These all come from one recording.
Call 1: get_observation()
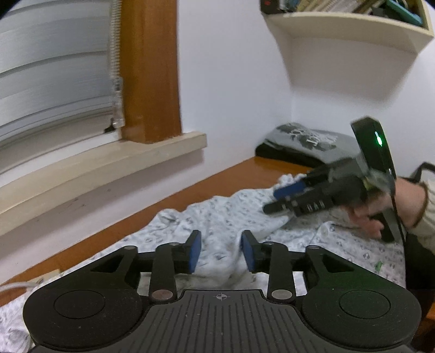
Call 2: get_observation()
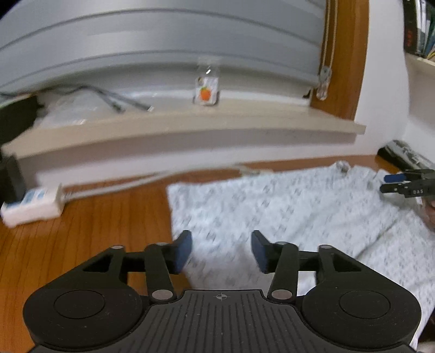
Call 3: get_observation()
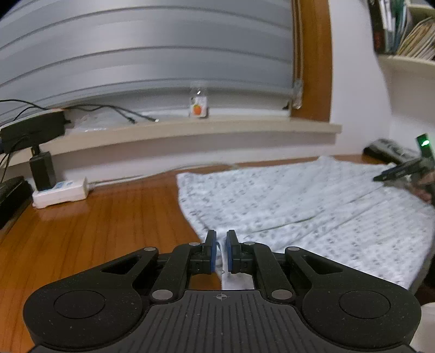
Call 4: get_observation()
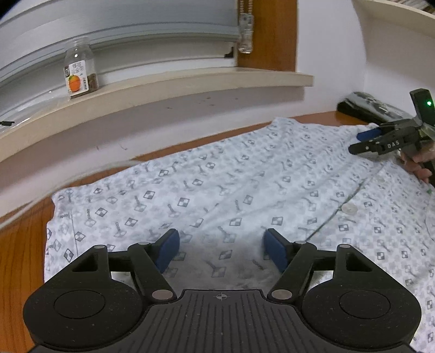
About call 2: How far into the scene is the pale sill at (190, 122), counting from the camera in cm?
The pale sill at (190, 122) sits about 28.4 cm away.

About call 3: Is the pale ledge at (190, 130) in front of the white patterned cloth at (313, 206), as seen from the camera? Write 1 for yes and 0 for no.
0

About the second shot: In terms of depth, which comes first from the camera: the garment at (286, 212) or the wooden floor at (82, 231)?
I'd say the wooden floor.

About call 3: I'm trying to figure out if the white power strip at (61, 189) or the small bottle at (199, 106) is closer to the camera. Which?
Pretty sure it's the white power strip.

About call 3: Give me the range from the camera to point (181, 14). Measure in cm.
I'd estimate 36.7 cm.

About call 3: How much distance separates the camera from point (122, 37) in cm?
I'd say 34.4 cm.

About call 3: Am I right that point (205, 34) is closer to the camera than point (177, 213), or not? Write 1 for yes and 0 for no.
0

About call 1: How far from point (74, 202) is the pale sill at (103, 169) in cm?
Roughly 7.9 cm.

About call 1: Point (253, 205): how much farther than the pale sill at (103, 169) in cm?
Around 7.9 cm, I think.

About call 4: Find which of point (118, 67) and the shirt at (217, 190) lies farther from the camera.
Point (118, 67), by depth.

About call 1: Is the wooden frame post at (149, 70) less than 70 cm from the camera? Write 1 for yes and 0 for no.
1

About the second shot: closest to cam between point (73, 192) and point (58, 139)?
Looks like point (58, 139).

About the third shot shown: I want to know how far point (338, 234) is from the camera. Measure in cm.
About 23.1 cm from the camera.

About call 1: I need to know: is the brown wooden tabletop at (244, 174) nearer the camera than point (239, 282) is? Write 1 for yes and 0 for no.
0

